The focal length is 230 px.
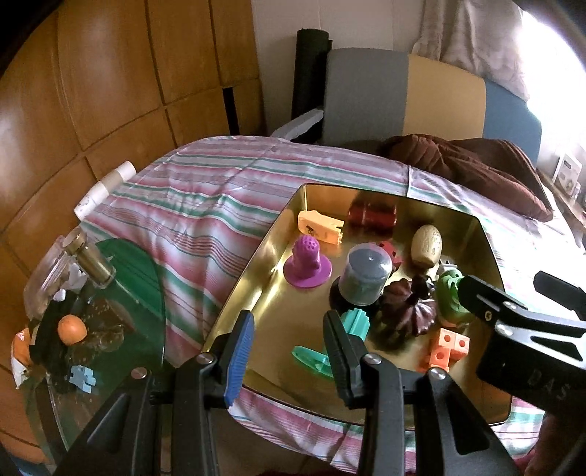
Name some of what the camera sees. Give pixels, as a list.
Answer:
- glass side table [139, 293]
- brass-capped bottle [92, 264]
- orange ball [72, 328]

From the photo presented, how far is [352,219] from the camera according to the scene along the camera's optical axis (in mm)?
307

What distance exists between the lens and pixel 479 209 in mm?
334

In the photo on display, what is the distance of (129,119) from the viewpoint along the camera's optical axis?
1.757ft

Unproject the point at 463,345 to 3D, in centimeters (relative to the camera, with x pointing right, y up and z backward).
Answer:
(17.5, -8.9, -16.2)

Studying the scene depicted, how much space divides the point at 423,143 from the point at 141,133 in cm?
89.8

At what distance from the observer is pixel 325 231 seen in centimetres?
28.5

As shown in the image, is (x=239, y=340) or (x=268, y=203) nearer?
(x=239, y=340)

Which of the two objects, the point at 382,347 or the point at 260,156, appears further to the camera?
the point at 260,156

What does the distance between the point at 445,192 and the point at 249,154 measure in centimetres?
47.4

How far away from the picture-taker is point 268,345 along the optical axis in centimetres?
21.3

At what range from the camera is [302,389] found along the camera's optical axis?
182 millimetres

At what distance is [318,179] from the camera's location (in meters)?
0.416

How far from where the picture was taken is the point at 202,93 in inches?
30.97

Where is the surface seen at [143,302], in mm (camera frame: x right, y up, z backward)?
(-196, -63, -254)

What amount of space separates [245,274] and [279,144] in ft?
1.548

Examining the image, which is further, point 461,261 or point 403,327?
point 461,261

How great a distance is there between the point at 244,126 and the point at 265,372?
51.49 inches
